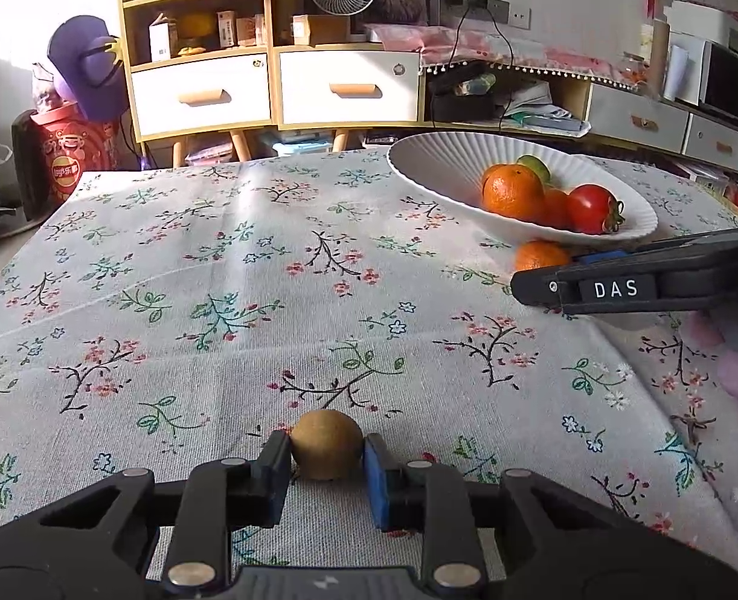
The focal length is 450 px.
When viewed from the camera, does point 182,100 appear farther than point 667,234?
Yes

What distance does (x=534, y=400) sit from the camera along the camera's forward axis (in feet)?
0.612

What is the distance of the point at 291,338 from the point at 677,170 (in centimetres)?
172.6

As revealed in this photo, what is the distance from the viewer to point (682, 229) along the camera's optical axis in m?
0.346

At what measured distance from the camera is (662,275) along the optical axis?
131 mm

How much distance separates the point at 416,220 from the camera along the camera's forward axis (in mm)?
323

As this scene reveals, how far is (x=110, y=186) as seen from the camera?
0.391 meters

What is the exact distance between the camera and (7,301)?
0.231 m

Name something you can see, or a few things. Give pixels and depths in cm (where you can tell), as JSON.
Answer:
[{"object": "orange", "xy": [541, 256]}, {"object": "small brown round fruit", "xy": [327, 451], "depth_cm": 13.5}, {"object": "plate", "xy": [430, 168], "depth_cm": 33.9}]

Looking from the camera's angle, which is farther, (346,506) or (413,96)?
(413,96)

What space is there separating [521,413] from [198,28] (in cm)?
126.2

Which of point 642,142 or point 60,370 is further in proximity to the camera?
point 642,142

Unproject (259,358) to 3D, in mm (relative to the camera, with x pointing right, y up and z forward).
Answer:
(-50, -26, 200)

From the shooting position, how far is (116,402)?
17.3cm

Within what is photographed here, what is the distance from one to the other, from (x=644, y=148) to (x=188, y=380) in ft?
5.139

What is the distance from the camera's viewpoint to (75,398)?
0.565 ft

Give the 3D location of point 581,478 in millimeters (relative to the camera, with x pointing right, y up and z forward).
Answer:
(86, -68, 154)

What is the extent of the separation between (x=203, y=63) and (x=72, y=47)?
38.9 centimetres
